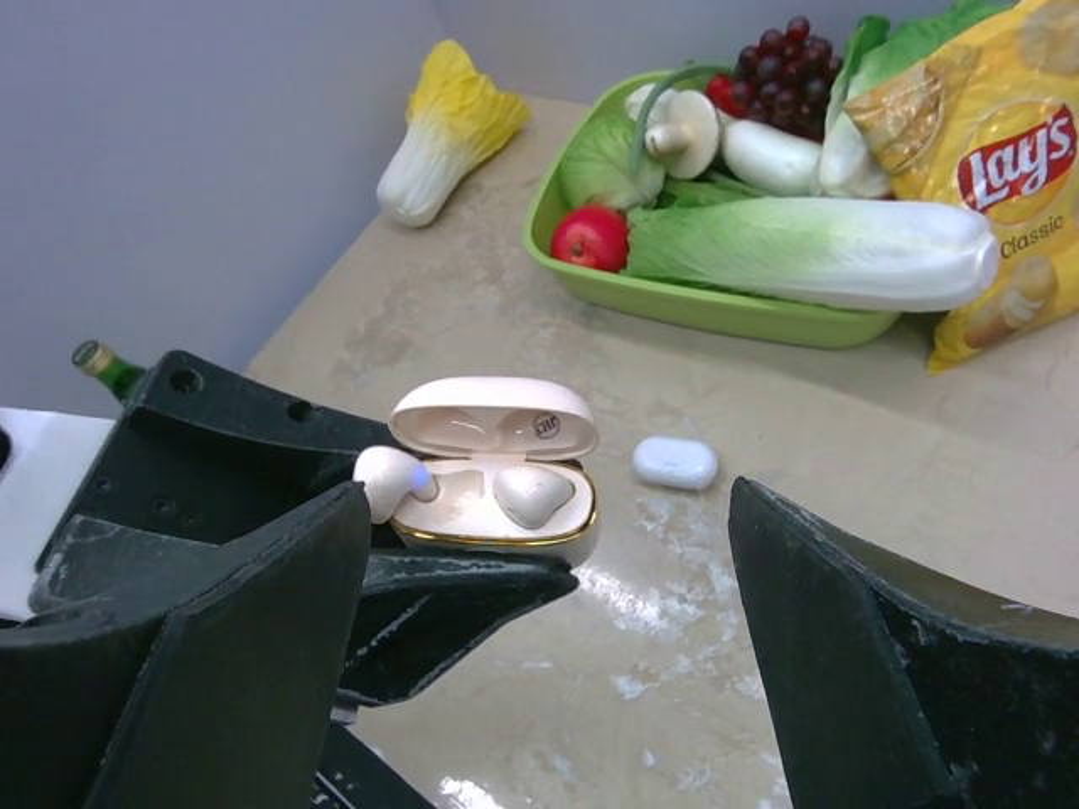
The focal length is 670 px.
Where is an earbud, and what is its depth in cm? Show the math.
Pixel: (530, 492)
Opposite edges: (510, 468), (552, 513)
Size in the image = √((552 − 510)² + (513 − 468)²) = 62 px
Actual size ≈ 1.5 cm
Depth = focal length × actual size ÷ size in the image = 670 × 1.5 ÷ 62 = 16.2 cm
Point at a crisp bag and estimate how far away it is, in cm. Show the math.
Pixel: (971, 130)
Opposite edges: (956, 37), (1048, 322)
Size in the image = √((1048 − 956)² + (322 − 37)²) = 299 px
Actual size ≈ 21.7 cm
Depth = focal length × actual size ÷ size in the image = 670 × 21.7 ÷ 299 = 48.6 cm
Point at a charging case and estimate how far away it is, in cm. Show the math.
Pixel: (469, 425)
Opposite edges: (493, 376), (493, 550)
Size in the image = 550 − 376 = 174 px
Actual size ≈ 4.2 cm
Depth = focal length × actual size ÷ size in the image = 670 × 4.2 ÷ 174 = 16.2 cm
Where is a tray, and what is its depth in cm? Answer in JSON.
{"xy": [778, 321], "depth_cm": 52.8}
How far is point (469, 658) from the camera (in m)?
0.51
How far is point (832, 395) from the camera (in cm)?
53.5
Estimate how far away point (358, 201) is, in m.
0.83
